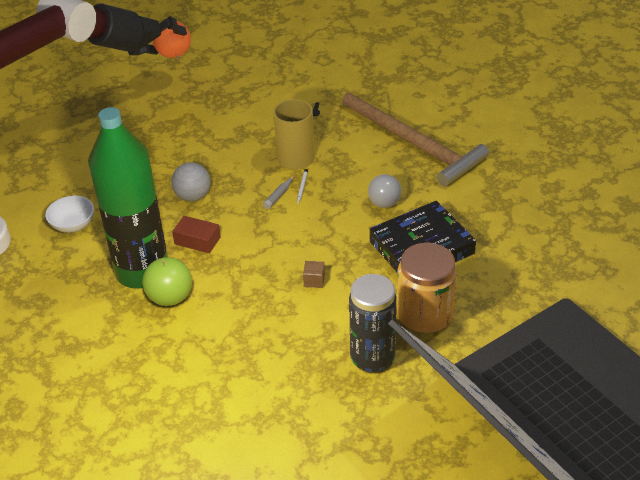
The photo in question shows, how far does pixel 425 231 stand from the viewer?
5.570 ft

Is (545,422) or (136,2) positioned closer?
(545,422)

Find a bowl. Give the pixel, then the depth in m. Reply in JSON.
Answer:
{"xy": [70, 213], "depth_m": 1.799}

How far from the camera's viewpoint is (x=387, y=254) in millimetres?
1683

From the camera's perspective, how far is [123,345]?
1586 mm

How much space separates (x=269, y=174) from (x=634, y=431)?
772 mm

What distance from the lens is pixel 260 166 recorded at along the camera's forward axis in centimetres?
188.1

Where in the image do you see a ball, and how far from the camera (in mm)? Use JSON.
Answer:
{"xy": [384, 191], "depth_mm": 1750}

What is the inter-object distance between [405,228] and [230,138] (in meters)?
0.420

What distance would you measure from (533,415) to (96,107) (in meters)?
1.049

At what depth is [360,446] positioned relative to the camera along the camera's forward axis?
4.722 ft

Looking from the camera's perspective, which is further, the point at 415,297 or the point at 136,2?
the point at 136,2

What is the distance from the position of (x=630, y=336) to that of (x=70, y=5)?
1.046 meters

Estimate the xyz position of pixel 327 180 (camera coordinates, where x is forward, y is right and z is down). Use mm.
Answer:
(1847, 13, -104)

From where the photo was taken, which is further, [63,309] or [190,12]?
[190,12]

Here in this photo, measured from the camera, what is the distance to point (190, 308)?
163.6 centimetres

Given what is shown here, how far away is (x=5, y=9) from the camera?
2299 millimetres

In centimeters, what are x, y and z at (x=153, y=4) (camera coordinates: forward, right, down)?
(229.3, -36.2, -51.2)

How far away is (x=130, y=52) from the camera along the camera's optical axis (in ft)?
6.511
